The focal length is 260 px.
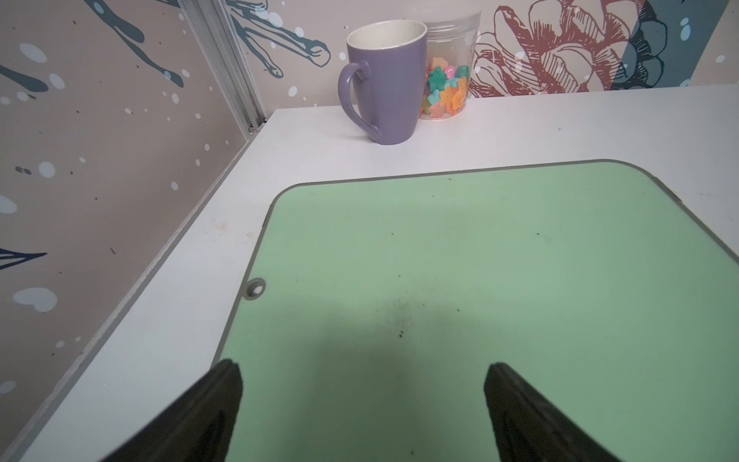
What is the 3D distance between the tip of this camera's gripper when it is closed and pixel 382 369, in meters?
0.077

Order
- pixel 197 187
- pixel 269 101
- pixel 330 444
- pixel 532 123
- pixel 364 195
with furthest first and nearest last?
pixel 269 101, pixel 197 187, pixel 532 123, pixel 364 195, pixel 330 444

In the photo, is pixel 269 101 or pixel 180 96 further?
pixel 269 101

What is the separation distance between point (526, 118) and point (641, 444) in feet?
1.037

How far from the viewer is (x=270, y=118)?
43.5cm

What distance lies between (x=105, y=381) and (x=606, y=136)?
504mm

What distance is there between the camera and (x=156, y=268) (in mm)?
252

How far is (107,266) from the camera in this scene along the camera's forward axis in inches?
10.70

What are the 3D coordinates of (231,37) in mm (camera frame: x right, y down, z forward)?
(-204, -267, 387)

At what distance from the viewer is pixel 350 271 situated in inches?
8.40

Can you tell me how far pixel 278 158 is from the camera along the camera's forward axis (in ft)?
1.139

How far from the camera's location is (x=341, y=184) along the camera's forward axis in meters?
0.288

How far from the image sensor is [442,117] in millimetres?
350

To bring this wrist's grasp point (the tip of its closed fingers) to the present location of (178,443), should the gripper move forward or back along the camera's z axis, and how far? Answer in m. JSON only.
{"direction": "back", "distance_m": 0.031}

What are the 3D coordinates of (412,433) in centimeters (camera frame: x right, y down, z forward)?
(2.5, 10.6, 14.2)

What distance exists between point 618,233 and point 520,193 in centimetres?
7.5

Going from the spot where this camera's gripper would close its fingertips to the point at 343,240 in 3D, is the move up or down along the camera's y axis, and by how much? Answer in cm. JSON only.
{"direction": "up", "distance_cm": 3.9}

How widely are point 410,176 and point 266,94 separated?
12.58 inches

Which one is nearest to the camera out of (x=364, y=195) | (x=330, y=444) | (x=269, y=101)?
(x=330, y=444)

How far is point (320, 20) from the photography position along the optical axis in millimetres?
368

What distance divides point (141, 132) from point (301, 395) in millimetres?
333

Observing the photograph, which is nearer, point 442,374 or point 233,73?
point 442,374

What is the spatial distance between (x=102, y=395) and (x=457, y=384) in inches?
9.42

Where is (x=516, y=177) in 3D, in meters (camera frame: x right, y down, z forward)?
(0.150, -0.046, 0.259)

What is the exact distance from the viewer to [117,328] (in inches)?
8.30

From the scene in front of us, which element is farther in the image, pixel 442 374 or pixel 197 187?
pixel 197 187

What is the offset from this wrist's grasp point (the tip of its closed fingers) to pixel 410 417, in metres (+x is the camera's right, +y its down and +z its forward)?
(0.025, 0.050, 0.051)
